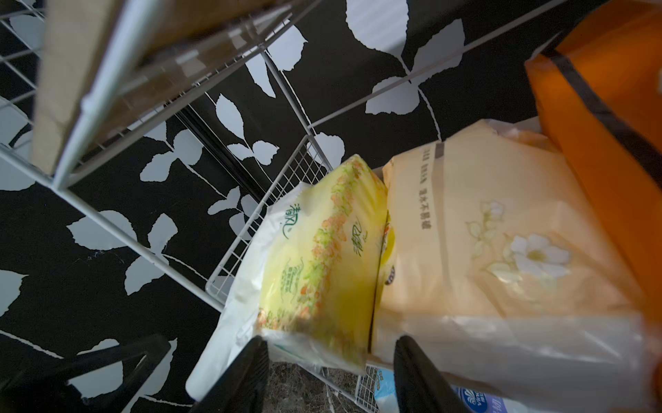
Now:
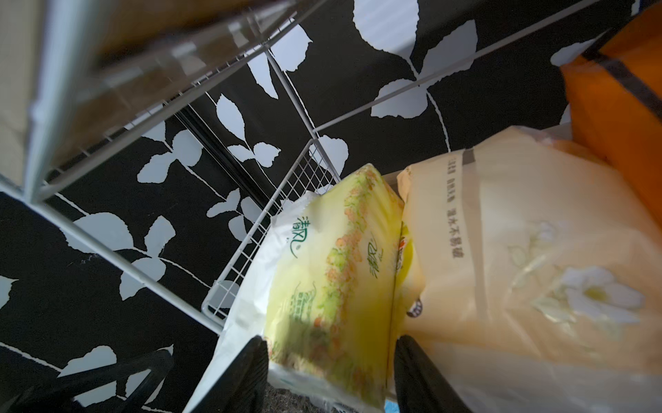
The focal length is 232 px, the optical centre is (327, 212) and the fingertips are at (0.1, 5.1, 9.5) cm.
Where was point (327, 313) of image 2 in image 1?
[312, 282]
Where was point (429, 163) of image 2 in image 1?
[408, 153]
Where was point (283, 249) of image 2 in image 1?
[277, 233]
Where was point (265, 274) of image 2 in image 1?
[260, 256]
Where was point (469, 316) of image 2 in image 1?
[437, 284]
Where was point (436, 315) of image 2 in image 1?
[409, 284]
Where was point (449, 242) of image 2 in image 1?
[419, 216]
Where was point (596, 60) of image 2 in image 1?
[551, 58]
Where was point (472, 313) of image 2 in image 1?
[439, 280]
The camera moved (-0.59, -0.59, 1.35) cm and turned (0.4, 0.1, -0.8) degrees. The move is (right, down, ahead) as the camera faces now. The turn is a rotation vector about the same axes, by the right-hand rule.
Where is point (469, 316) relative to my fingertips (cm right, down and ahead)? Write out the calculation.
In image 1: (437, 284)
Lens distortion: small
Without the rotation = (437, 284) rotated by (-0.4, -0.1, 0.8) degrees = (436, 287)
Disparity in x = 436 − 469 = -33 px
Pixels from centre = 436 − 327 = 109 px
Depth = (focal length × move right − pixels from centre × move ahead) ÷ disparity = (232 × (-0.59) − 109 × 1.35) ÷ (-33) = (-136.88 − 147.15) ÷ (-33) = -284.03 ÷ (-33) = 8.6 cm
Right of the camera ≈ 5.3 cm
Down from the camera ≈ 3.6 cm
From the fingertips = (right, down, depth) − fingertips = (5.3, 3.6, 8.6) − (0.1, 5.1, 9.5) = (5.2, -1.5, -0.9) cm
Between the fingers? no
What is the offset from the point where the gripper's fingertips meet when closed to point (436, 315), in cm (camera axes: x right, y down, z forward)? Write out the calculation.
In image 1: (409, 284)
Lens distortion: small
Without the rotation = (409, 284) rotated by (-0.4, -0.1, 0.8) degrees = (408, 287)
Disparity in x = 408 − 436 = -28 px
Pixels from centre = 408 − 327 = 81 px
Depth = (focal length × move right − pixels from centre × move ahead) ÷ disparity = (232 × (-0.59) − 81 × 1.35) ÷ (-28) = (-136.88 − 109.35) ÷ (-28) = -246.23 ÷ (-28) = 8.8 cm
Right of the camera ≈ 4.1 cm
Down from the camera ≈ 3.7 cm
From the fingertips = (right, down, depth) − fingertips = (4.1, 3.7, 8.8) − (0.1, 5.1, 9.5) = (4.0, -1.4, -0.7) cm
Between the fingers? maybe
